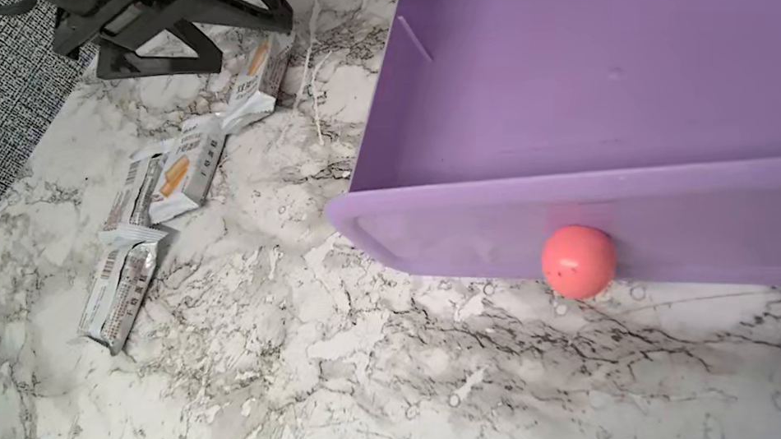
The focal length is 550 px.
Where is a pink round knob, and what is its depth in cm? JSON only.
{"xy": [580, 252], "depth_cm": 18.0}
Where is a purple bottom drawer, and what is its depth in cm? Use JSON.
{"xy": [679, 67], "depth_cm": 23.2}
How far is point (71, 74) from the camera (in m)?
0.72
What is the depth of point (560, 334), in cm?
22.3
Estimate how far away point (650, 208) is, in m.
0.16
